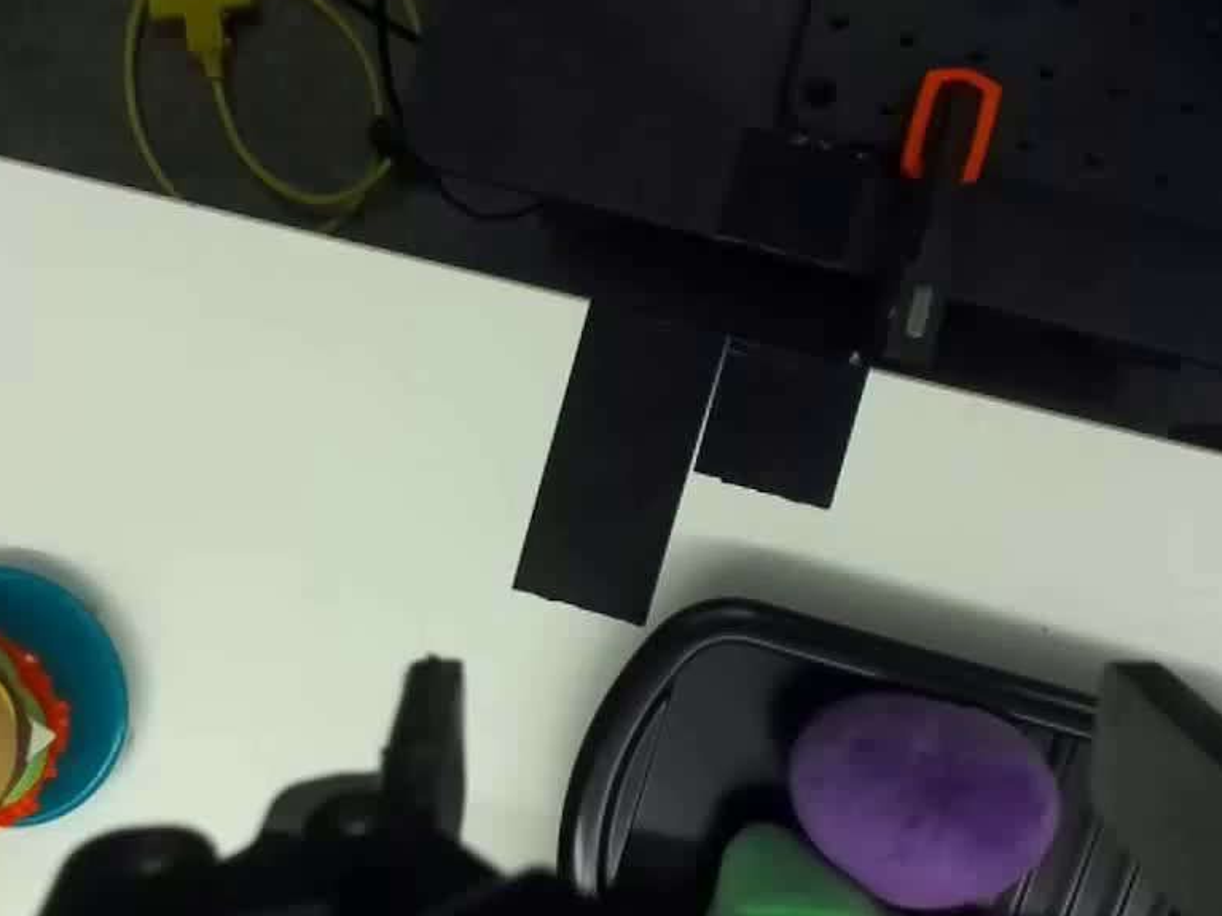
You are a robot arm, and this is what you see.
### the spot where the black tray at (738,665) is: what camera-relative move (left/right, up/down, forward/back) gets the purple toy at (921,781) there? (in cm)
4.7 cm to the left, 3.1 cm up, 5.7 cm forward

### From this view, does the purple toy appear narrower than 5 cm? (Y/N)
N

